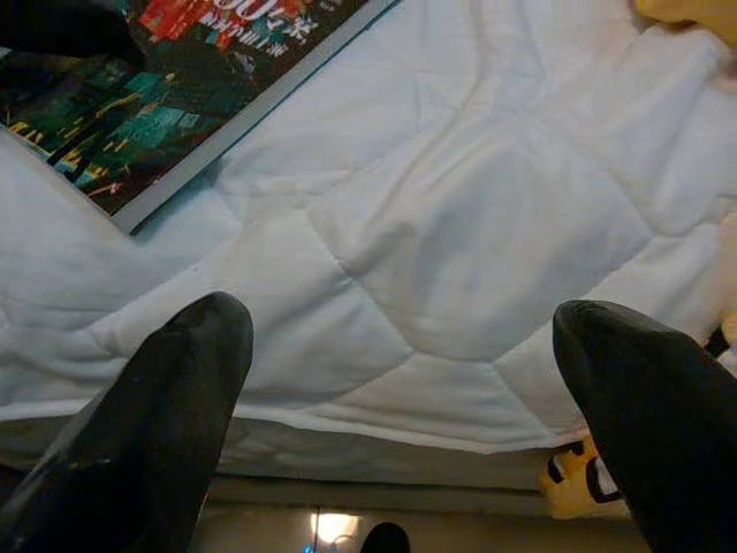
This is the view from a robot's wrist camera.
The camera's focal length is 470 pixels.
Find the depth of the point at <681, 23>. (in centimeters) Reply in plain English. Along the camera's viewing axis, the point at <681, 23> is 22.8 cm out.
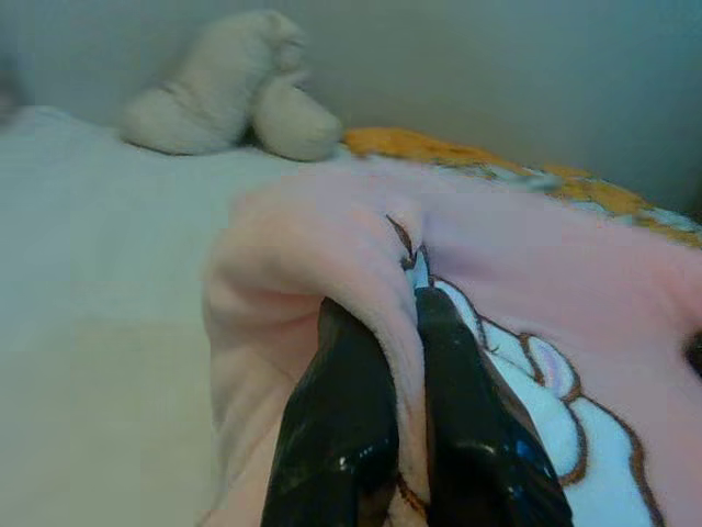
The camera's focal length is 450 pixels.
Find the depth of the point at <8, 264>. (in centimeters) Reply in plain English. Along the camera's viewing axis, the point at <8, 264> is 49.2 cm out.
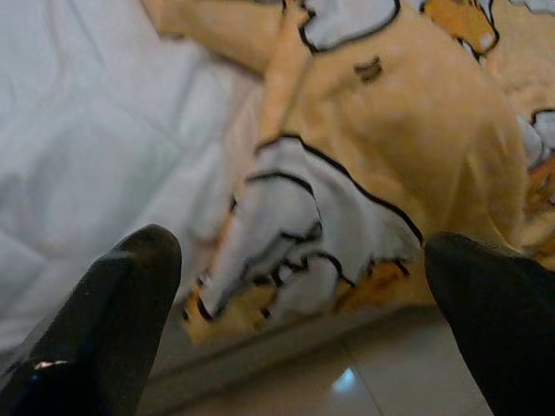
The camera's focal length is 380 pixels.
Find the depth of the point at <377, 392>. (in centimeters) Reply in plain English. Along the camera's viewing axis, the point at <377, 392> is 81.6 cm out.
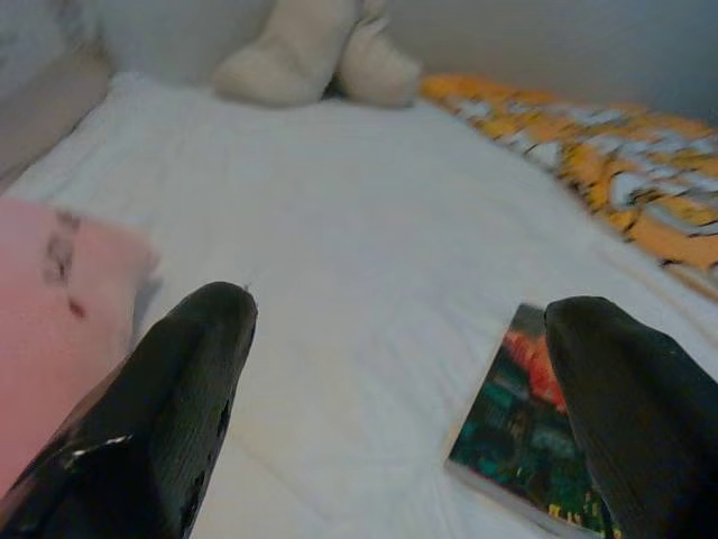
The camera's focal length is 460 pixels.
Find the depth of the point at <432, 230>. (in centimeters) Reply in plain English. Along the camera's viewing axis, the point at <432, 230> is 56.4 cm out.
